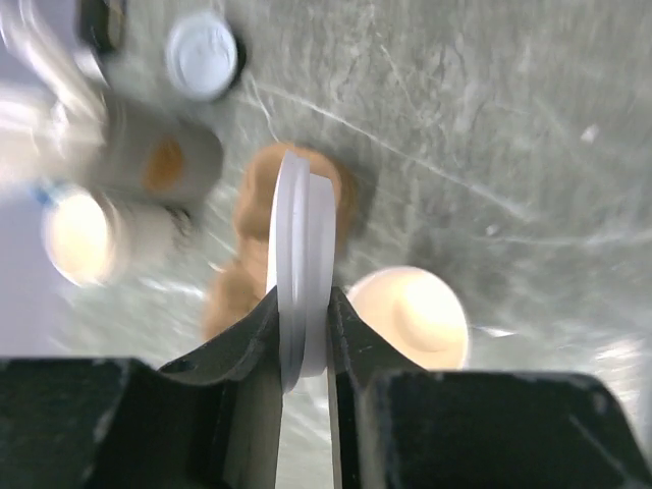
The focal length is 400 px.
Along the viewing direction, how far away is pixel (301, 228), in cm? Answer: roughly 12.0 cm
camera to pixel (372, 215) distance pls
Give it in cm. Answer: roughly 39.4 cm
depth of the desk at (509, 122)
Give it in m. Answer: roughly 0.347 m
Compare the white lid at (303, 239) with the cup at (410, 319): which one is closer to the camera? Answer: the white lid
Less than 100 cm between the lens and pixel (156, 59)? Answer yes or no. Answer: yes
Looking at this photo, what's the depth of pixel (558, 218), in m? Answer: roughly 0.327 m
